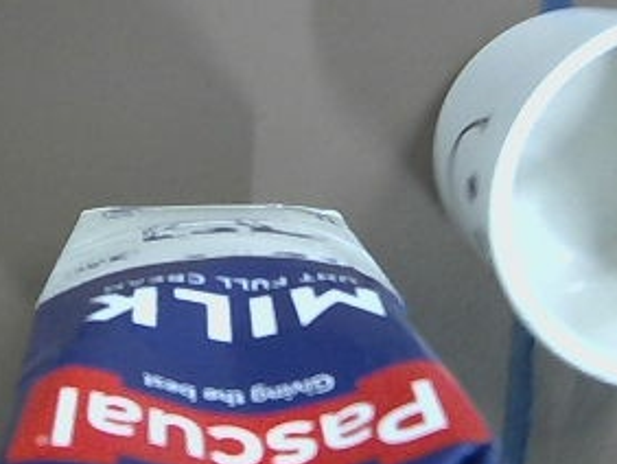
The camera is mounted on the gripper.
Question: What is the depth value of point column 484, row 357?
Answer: 36.7 cm.

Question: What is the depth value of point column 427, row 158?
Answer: 34.8 cm.

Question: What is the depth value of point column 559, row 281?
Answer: 35.2 cm.

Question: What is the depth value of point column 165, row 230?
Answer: 23.4 cm.

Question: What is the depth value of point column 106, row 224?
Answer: 24.7 cm.

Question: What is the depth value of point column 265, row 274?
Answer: 20.5 cm.

